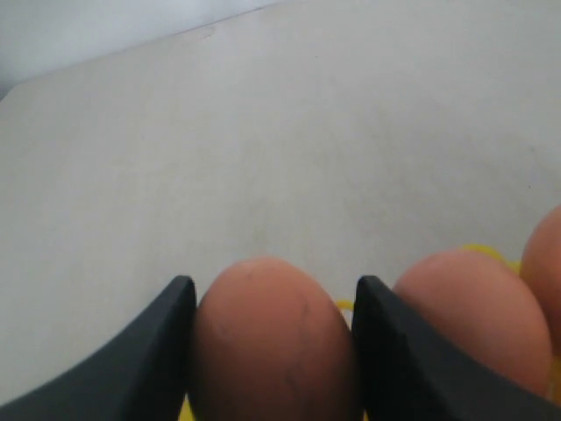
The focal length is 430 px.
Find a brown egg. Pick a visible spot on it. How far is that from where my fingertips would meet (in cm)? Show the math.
Where the fingertips would meet: at (276, 307), depth ≈ 12.0 cm
Brown egg: at (273, 355), depth ≈ 8.8 cm
Forward = object depth − fingertip depth = 8.8 − 12.0 = -3.2 cm
Right of the fingertips ≈ 0.0 cm
Down from the fingertips ≈ 0.1 cm
Total distance = √(forward² + right² + down²) = √((-3.2)² + 0.0² + 0.1²) = 3.2 cm
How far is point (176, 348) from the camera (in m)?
0.10
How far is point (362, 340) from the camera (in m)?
0.11
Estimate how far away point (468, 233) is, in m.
0.22
